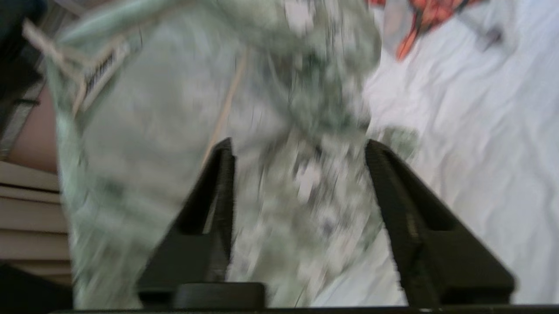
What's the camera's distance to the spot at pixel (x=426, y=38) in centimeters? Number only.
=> 74.6
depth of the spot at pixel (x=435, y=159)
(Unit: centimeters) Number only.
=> 64.8
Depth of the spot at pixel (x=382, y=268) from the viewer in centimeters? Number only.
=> 61.0
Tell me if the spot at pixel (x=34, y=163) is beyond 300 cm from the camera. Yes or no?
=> No
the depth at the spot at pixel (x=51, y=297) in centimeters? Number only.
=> 37.7
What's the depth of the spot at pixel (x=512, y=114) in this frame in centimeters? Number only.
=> 57.8
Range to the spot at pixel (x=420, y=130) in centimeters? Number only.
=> 67.4
